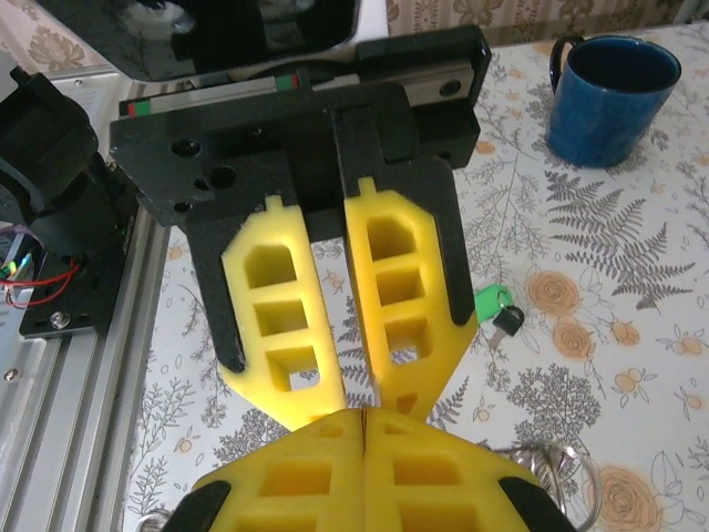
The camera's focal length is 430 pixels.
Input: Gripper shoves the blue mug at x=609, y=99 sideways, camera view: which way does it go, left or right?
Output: right
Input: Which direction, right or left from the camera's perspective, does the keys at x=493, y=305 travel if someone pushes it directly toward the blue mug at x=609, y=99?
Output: right
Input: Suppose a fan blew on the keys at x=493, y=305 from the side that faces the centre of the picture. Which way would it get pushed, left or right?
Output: right
